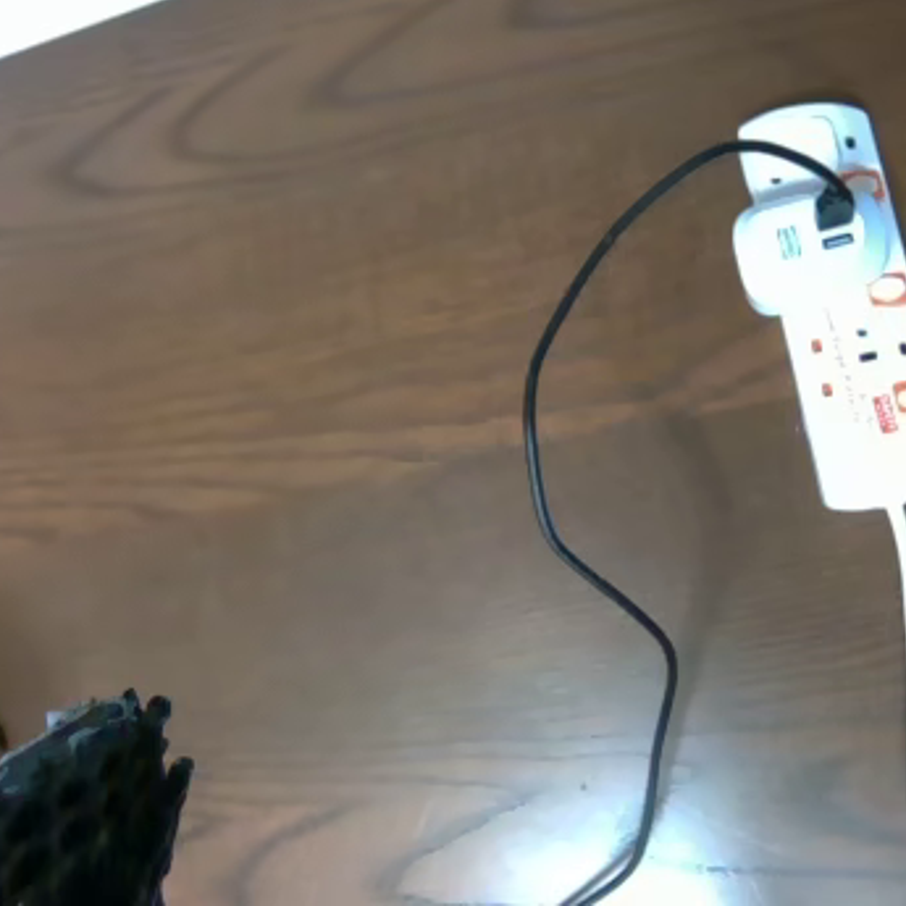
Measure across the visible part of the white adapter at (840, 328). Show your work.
Real size ~ 20.6 cm
Edges: (782, 108), (888, 504)
Apparent size = sqrt((888 - 782)**2 + (504 - 108)**2) = 410 px
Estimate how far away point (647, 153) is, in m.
0.48
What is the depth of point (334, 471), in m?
0.50
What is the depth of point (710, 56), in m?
0.48
